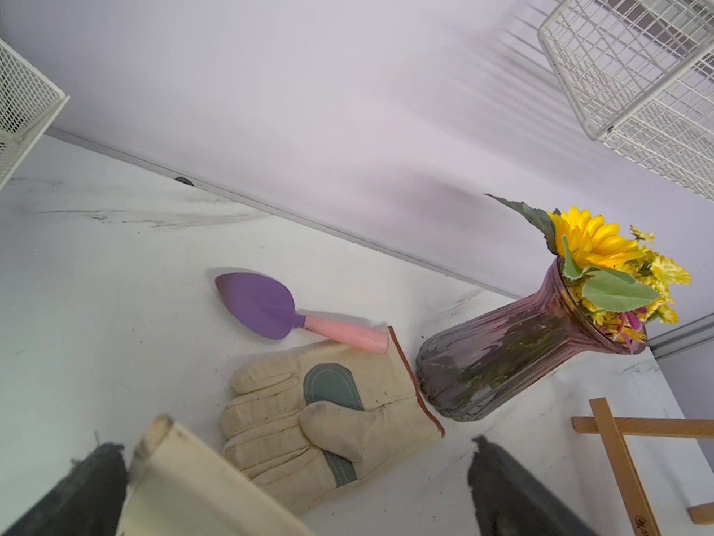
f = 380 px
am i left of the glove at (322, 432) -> yes
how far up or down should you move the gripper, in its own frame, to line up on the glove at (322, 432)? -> down: 23.0 centimeters
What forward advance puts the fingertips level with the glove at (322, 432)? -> roughly 19.6 centimeters
